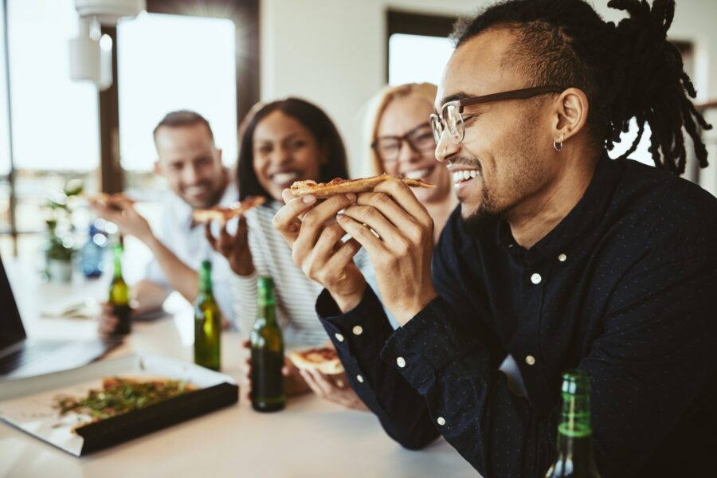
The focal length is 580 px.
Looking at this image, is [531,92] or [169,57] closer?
[531,92]

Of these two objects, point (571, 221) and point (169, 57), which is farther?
point (169, 57)

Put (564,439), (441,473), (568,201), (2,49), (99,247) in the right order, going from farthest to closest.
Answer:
(2,49) → (99,247) → (568,201) → (441,473) → (564,439)

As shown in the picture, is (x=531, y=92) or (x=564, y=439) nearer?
(x=564, y=439)

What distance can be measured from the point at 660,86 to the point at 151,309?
1894 mm

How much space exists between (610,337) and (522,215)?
36 cm

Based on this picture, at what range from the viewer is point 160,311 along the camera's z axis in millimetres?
2309

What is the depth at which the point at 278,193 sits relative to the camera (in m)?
2.25

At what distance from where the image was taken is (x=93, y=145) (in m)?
4.97

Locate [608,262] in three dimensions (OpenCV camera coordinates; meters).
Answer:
(0.47, 0.04, 1.10)

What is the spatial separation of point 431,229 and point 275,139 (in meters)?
1.27

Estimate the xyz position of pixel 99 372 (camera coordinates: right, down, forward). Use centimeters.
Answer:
(-65, 34, 146)

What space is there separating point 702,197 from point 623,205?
0.14 meters

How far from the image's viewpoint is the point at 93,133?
195 inches

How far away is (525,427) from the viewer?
0.95m

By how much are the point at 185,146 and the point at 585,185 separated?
1.84 m

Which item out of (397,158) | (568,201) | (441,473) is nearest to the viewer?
(441,473)

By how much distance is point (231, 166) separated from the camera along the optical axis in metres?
3.54

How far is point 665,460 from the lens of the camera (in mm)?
1119

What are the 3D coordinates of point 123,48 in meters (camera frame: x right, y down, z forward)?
(-1.99, -1.60, 4.89)

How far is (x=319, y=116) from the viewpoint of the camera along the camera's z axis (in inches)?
90.0

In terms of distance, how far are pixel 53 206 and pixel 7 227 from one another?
2.33 m

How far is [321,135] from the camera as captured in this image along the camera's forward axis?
2.30 metres
